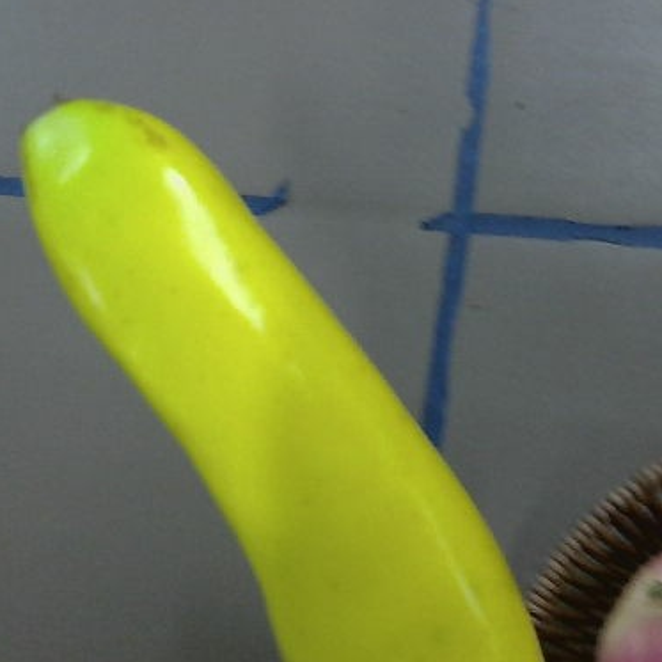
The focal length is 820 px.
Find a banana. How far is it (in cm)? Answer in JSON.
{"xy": [389, 588], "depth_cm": 12.3}
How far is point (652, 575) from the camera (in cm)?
27.0
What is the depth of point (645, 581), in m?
0.271
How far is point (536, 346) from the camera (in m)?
0.347
